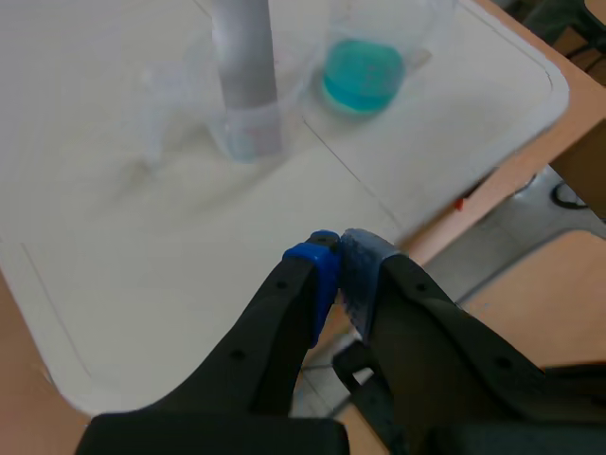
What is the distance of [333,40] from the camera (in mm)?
340

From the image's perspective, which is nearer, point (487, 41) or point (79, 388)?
point (79, 388)

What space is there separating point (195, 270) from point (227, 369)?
22.5cm

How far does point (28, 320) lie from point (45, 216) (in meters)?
0.081

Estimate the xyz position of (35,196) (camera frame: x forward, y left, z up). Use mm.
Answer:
(294, 216, 30)

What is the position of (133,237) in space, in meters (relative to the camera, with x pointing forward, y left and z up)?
(0.287, 0.134, -0.002)

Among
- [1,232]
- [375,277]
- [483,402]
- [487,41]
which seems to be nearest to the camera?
[483,402]

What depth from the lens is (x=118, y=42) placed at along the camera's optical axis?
369 millimetres

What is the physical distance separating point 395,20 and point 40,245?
398 mm

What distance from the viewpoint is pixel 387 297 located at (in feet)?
0.327

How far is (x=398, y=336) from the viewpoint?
0.309ft

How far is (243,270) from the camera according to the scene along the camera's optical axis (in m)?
0.283

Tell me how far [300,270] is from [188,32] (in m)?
0.374

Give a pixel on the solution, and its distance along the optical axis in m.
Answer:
(361, 76), 0.326 m

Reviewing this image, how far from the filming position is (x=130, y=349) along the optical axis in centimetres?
25.3

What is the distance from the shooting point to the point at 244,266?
0.284m

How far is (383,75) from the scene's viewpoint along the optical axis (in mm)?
325

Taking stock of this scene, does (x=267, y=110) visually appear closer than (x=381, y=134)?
Yes
